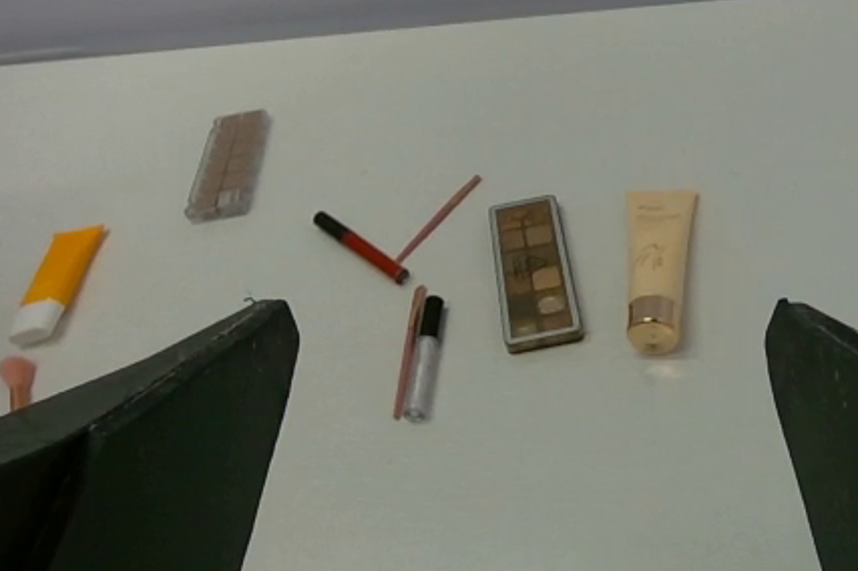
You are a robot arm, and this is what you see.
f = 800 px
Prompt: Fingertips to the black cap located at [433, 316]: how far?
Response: 39.8 cm

